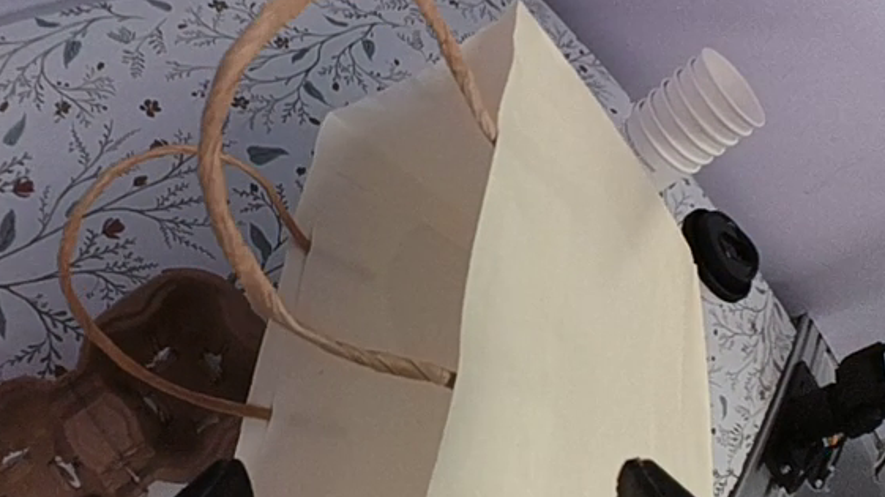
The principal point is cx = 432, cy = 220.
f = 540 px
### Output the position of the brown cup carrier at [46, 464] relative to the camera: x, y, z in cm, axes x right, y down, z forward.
(-21.1, 13.4, 22.1)

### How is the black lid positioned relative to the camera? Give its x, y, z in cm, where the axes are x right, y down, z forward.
(24.8, 3.2, 40.8)

